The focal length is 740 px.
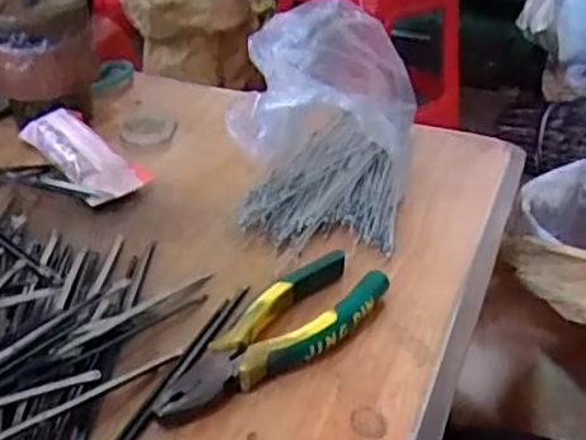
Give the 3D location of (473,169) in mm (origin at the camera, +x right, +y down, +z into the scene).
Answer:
(150, -42, 607)

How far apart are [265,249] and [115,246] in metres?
0.10

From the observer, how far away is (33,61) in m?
0.58

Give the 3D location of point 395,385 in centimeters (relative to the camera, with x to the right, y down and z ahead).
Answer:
(5.5, 8.8, 39.1)

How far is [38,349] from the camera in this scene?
0.38 m

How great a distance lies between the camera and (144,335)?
42.7cm

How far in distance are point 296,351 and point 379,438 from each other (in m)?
0.06

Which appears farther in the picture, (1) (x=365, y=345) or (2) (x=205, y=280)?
(2) (x=205, y=280)

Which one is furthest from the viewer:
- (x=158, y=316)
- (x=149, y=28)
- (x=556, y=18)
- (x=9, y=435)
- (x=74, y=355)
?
(x=556, y=18)

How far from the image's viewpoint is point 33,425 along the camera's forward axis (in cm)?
34.2

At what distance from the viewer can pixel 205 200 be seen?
0.55m

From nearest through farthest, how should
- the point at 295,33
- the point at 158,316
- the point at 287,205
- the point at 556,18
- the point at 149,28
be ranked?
the point at 158,316, the point at 287,205, the point at 295,33, the point at 149,28, the point at 556,18

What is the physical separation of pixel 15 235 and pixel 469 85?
6.093ft

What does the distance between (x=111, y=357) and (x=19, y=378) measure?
0.209 feet

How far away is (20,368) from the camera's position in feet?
1.19

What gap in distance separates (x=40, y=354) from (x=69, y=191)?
0.19 metres

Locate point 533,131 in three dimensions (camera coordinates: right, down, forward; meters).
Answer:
(0.588, -0.216, 1.790)

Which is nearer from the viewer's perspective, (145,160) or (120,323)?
(120,323)

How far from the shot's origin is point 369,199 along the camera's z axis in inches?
21.02

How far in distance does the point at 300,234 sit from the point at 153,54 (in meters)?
1.46

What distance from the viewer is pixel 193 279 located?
1.555 feet

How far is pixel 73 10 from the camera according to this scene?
57.3cm
